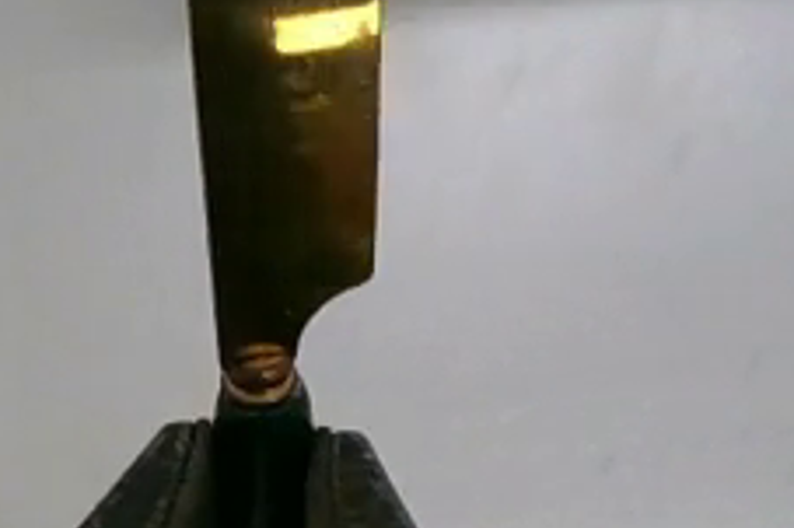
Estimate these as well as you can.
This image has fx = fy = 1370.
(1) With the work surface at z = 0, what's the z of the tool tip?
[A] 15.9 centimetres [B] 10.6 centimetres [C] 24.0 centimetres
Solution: C
